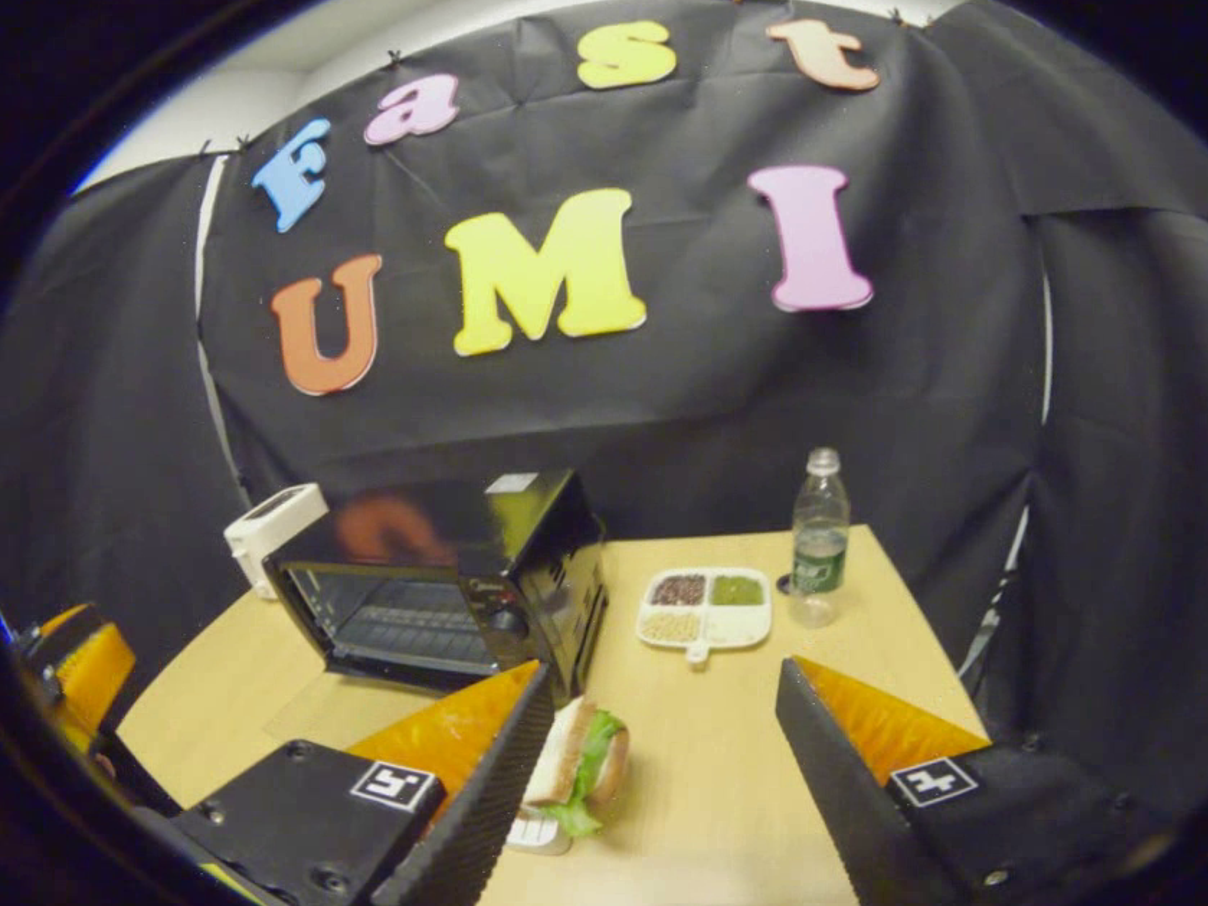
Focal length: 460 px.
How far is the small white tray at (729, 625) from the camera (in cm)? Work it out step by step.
True span ~ 16.1 cm
Opposite edges: (637, 617), (771, 617)
Span in the image = 771 - 637 = 134 px
Depth = focal length * true span / span in the image = 460 * 16.1 / 134 = 55.3 cm
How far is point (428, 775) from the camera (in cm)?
6.9
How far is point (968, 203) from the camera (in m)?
0.533
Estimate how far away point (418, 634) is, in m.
0.485
